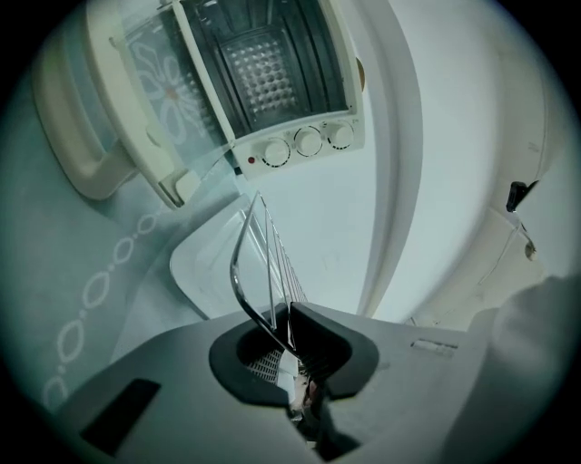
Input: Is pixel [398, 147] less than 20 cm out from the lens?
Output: no
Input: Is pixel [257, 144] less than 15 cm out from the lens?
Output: no
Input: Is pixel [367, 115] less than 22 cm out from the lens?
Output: no
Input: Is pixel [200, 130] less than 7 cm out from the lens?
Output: no
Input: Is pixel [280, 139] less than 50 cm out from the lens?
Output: yes
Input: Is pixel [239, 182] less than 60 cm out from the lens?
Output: yes
